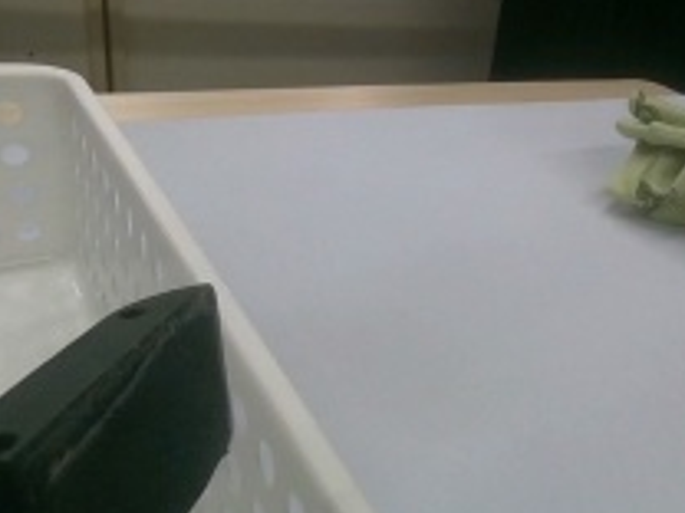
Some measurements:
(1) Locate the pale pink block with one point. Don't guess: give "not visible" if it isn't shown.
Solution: not visible
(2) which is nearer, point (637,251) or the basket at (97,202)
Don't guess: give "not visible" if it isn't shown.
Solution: the basket at (97,202)
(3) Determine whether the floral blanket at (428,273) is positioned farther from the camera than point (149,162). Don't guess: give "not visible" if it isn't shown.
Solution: not visible
